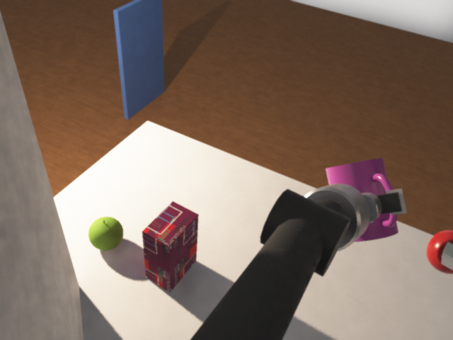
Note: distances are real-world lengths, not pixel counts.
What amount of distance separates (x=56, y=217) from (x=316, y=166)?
211.4 cm

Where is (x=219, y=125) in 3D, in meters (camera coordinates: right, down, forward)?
(-0.051, -0.305, 2.869)

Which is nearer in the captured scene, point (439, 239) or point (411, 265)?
point (439, 239)

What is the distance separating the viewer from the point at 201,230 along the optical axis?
1.003 metres

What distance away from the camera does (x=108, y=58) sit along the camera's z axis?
11.292 feet

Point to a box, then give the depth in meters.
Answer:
(170, 245), 0.773 meters

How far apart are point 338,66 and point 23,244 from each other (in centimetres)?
360.0

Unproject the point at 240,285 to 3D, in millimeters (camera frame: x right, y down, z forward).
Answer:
(9, 72, 262)

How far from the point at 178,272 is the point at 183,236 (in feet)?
0.332

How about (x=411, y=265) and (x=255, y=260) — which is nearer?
(x=255, y=260)

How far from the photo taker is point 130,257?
93.0 centimetres

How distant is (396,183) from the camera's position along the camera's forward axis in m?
2.567

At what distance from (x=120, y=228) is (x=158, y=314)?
20.7 cm

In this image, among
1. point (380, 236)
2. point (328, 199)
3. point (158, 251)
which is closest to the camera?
point (328, 199)

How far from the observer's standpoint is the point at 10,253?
34.8 centimetres

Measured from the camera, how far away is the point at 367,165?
59.3 centimetres

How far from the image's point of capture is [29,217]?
455 mm

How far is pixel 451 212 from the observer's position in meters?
2.417
